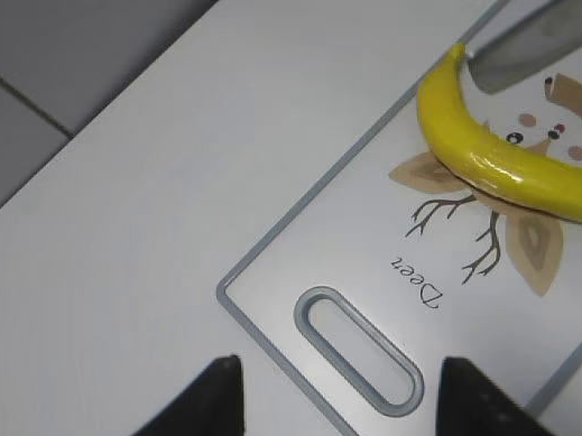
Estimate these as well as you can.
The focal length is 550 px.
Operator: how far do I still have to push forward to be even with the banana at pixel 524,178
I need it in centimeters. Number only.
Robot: 25.6
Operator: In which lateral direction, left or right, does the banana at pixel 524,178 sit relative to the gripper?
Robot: right
